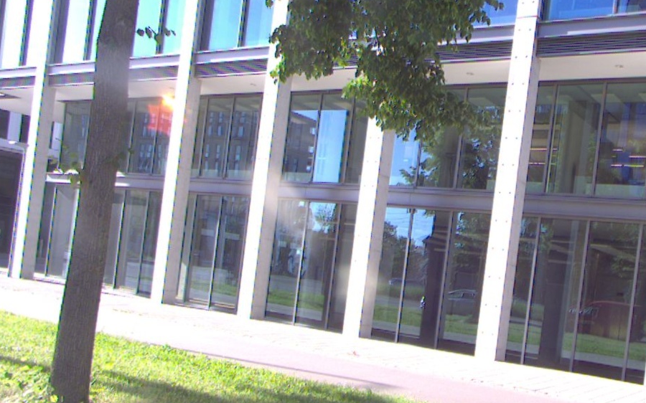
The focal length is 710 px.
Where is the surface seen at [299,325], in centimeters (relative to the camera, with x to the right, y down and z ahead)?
(-68, 354, 2121)

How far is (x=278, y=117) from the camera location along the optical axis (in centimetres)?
2023

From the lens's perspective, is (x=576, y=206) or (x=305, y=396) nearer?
(x=305, y=396)

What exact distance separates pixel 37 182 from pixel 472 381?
67.9ft

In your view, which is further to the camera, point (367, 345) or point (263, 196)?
point (263, 196)

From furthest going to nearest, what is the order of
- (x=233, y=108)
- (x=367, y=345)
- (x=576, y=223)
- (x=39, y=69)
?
(x=39, y=69)
(x=233, y=108)
(x=576, y=223)
(x=367, y=345)

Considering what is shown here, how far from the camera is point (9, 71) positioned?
97.4ft

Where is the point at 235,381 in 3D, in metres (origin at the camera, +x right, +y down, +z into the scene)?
(-1.12, 2.27, 9.38)

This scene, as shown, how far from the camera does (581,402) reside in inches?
405

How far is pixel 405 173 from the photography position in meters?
33.4

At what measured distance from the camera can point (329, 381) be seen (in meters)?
10.5

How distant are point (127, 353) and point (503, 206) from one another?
8.20m

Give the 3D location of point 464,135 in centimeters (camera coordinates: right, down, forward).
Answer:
(120, -55, 599)

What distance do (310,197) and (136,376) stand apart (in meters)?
13.2

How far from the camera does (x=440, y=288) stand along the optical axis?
65.6 feet

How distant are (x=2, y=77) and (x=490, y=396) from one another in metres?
25.5

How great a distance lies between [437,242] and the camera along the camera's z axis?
20219 mm

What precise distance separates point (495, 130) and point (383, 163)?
1163cm

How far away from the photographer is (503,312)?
14.9 metres

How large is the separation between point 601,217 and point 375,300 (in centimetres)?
586

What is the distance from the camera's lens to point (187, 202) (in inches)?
896

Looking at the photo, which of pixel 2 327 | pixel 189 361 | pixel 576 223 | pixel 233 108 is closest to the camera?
pixel 189 361

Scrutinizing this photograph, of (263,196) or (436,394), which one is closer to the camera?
(436,394)
